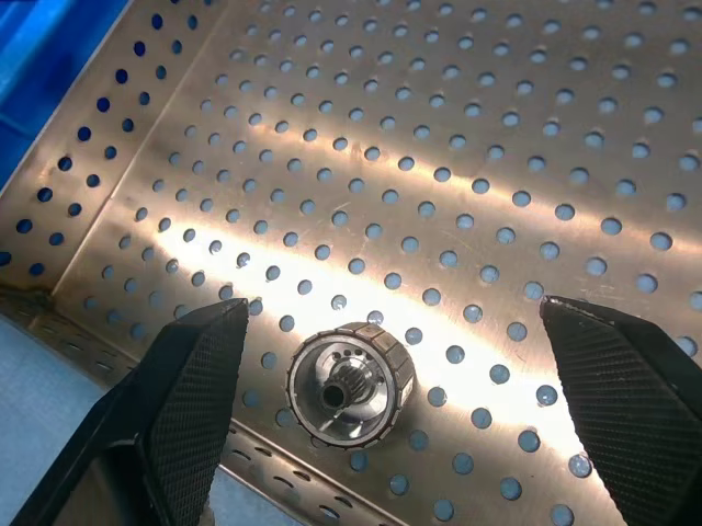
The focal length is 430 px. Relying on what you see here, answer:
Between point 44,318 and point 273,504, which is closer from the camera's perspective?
point 273,504

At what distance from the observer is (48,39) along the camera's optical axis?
0.17 m

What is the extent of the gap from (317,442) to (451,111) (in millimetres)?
143

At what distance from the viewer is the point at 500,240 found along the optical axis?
0.16m

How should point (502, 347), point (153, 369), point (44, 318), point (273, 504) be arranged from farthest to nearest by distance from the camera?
point (44, 318) > point (502, 347) > point (273, 504) > point (153, 369)

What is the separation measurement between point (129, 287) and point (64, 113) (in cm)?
7.8

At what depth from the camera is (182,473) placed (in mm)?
67

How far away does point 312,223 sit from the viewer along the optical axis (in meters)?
0.18

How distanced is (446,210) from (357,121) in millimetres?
59

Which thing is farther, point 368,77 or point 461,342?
point 368,77

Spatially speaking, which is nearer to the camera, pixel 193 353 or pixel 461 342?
pixel 193 353

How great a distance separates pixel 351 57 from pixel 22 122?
0.465 feet

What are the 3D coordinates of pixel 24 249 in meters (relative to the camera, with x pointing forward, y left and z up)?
(0.183, 0.137, 0.006)

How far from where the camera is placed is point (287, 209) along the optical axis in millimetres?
186

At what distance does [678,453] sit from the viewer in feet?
0.20

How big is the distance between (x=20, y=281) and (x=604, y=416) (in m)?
0.22

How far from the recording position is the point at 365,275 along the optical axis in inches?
6.66

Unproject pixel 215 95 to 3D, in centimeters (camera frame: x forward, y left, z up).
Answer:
(21.5, 6.5, 8.3)

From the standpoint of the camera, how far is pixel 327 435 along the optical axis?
13.1 cm

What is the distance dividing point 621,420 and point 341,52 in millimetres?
192

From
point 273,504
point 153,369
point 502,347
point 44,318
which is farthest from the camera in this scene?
point 44,318

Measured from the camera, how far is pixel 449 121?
183mm

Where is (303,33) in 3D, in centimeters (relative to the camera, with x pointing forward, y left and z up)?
(21.6, 2.1, 11.5)
